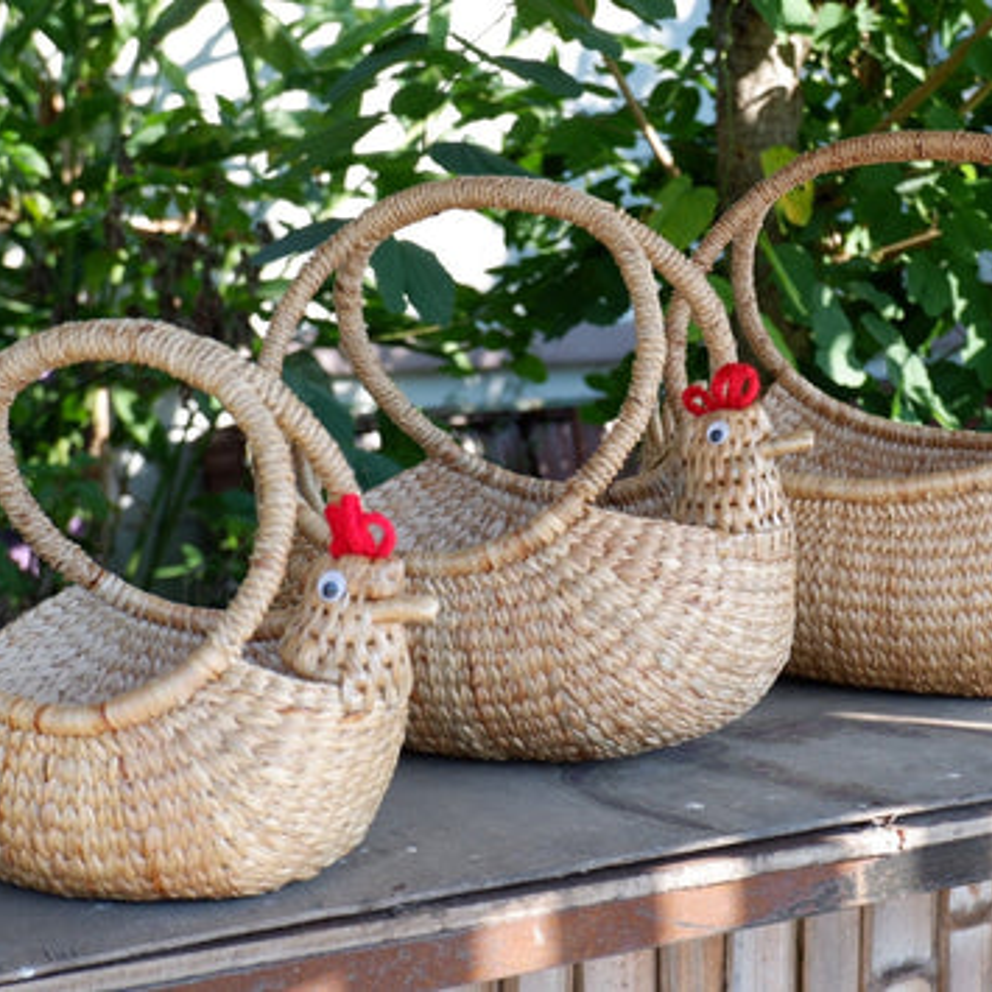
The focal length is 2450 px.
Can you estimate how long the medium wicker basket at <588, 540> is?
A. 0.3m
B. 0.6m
A
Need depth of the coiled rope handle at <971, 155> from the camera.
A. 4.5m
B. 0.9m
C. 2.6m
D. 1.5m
D
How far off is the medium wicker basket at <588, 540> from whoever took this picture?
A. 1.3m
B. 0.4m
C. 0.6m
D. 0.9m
A
